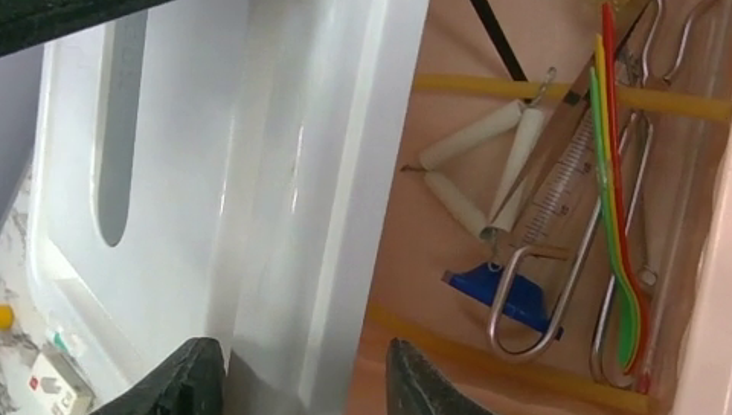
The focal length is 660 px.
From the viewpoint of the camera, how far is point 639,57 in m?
0.277

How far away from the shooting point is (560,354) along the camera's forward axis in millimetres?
279

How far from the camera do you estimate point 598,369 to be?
0.270 metres

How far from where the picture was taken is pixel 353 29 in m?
0.118

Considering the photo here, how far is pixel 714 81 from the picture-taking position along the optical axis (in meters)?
0.281

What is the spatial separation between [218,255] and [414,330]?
0.642ft

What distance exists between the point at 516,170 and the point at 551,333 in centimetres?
7.1

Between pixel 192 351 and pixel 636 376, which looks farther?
pixel 636 376

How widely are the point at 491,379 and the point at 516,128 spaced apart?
0.369 feet

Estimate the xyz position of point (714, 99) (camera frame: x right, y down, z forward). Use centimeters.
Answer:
(12.7, -3.9, 25.4)

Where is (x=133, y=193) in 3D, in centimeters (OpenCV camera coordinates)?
(-7.1, -0.4, 19.9)

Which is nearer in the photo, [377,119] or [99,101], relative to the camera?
[377,119]

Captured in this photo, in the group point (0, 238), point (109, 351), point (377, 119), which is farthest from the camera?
point (0, 238)

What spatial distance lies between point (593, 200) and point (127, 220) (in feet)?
0.606

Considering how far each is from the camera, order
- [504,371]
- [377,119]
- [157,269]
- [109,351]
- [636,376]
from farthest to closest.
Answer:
[504,371] → [636,376] → [109,351] → [157,269] → [377,119]

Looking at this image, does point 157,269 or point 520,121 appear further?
point 520,121

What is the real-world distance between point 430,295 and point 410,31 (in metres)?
0.223

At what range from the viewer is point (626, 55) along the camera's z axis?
275 millimetres

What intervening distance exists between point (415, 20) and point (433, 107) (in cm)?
22.0

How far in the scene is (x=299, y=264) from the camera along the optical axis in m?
0.125

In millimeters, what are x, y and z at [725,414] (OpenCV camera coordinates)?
(72, 42, 133)

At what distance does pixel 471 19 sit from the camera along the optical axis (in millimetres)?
346

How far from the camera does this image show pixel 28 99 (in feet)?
1.827
